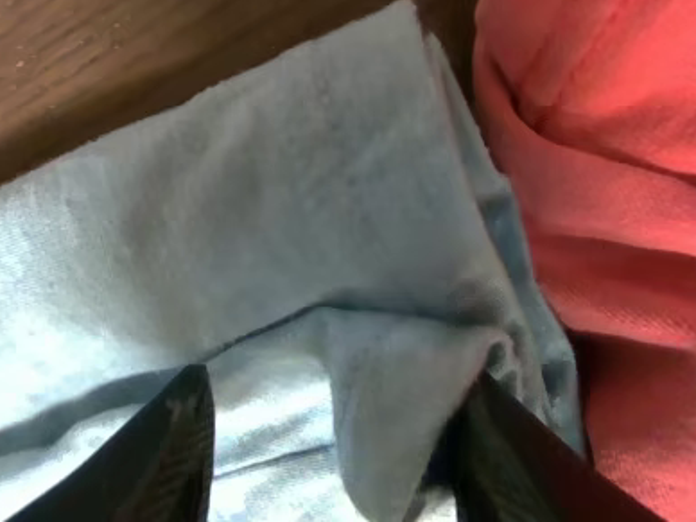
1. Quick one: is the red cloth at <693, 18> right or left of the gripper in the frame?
right
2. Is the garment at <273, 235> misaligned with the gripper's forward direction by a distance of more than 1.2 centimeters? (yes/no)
yes
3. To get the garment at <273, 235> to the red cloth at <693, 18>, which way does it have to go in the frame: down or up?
up
